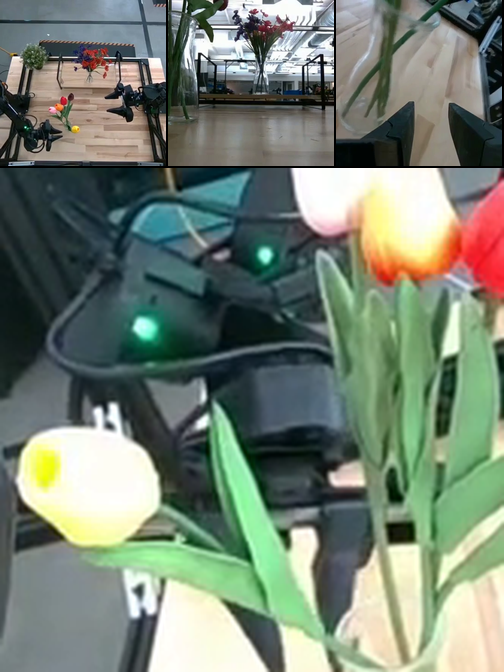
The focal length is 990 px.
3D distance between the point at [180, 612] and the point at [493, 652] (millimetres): 222
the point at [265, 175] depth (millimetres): 538
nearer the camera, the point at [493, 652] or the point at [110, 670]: point at [493, 652]
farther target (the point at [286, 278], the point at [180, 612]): point at [180, 612]
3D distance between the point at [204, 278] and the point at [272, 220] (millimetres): 48
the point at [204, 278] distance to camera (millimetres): 535
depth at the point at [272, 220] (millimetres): 532
